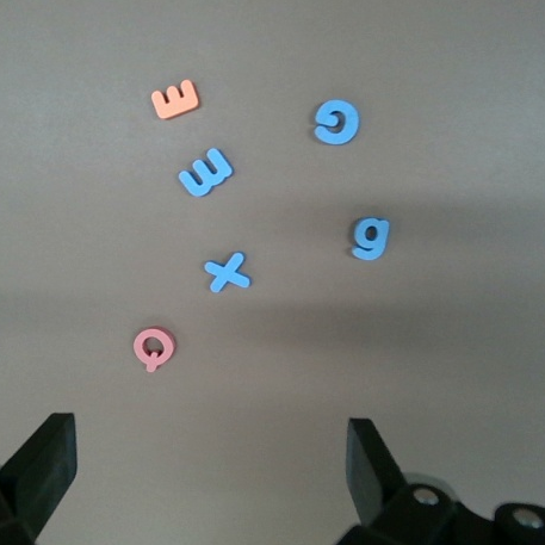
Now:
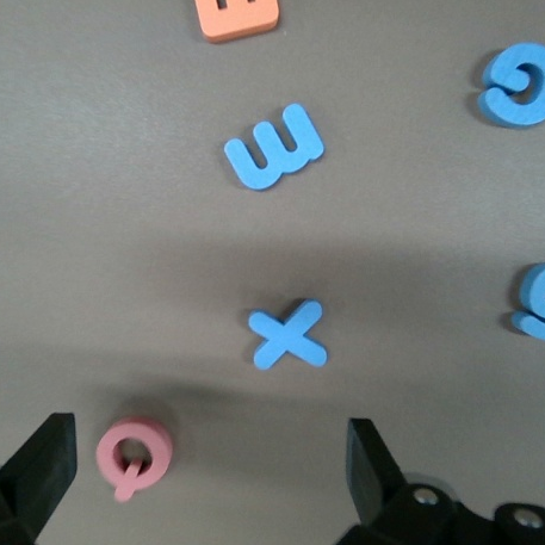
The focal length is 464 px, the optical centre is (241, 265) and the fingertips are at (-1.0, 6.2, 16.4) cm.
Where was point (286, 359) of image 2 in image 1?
[228, 286]
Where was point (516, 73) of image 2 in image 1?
[330, 116]
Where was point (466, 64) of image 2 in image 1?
[303, 114]
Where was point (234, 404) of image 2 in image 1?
[204, 314]
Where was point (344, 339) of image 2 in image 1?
[259, 271]
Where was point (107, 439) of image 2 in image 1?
[138, 338]
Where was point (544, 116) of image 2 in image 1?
[349, 137]
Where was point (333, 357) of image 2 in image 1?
[254, 281]
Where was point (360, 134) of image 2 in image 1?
[252, 159]
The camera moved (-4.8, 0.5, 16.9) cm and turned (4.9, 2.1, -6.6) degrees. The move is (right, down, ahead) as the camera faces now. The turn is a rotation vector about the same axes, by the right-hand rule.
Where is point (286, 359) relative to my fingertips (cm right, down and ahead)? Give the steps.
Match in image 1: (228, 286)
Lens distortion: small
Without the rotation = (228, 286) rotated by (-4.9, -2.1, 6.6) degrees = (206, 323)
Parallax in x = 206 - 286 = -80 px
Pixels from centre = 206 - 241 = -35 px
Depth = (focal length * move right - pixels from centre * move ahead) / parallax = (464 * (-4.8) - (-35) * 16.9) / (-80) = (-2227.2 - (-591.5)) / (-80) = -1635.7 / (-80) = 20.4 cm
Right of the camera = (x - centre x) * depth / focal length = (286 - 241) * 20.4 / 464 = 2.0 cm
Down from the camera = (y - centre y) * depth / focal length = (359 - 265) * 20.4 / 464 = 4.1 cm
From the fingertips = (right, down, depth) - fingertips = (2.0, 4.1, 20.4) - (-1.0, 6.2, 16.4) = (3.0, -2.1, 4.0) cm
Between the fingers? no
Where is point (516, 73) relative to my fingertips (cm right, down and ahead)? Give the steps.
Match in image 1: (330, 116)
Lens distortion: small
Without the rotation = (330, 116) rotated by (-4.9, -2.1, 6.6) degrees = (325, 169)
Parallax in x = 325 - 516 = -191 px
Pixels from centre = 325 - 241 = 84 px
Depth = (focal length * move right - pixels from centre * move ahead) / parallax = (464 * (-4.8) - 84 * 16.9) / (-191) = (-2227.2 - 1419.6) / (-191) = -3646.8 / (-191) = 19.1 cm
Right of the camera ≈ 11.5 cm
Down from the camera ≈ -8.0 cm
From the fingertips = (right, down, depth) - fingertips = (11.5, -8.0, 19.1) - (-1.0, 6.2, 16.4) = (12.5, -14.2, 2.7) cm
Between the fingers? no
